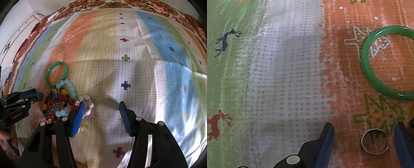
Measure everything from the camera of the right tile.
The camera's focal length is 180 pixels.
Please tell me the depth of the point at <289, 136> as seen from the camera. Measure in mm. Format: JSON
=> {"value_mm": 128}
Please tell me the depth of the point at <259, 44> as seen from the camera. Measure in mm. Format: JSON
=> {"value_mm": 164}
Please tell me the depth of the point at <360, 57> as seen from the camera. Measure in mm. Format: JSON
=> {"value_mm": 145}
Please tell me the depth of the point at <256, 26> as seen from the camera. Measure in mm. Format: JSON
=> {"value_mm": 175}
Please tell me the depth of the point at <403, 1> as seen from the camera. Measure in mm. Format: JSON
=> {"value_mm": 161}
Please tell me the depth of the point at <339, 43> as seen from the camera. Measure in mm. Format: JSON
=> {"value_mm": 154}
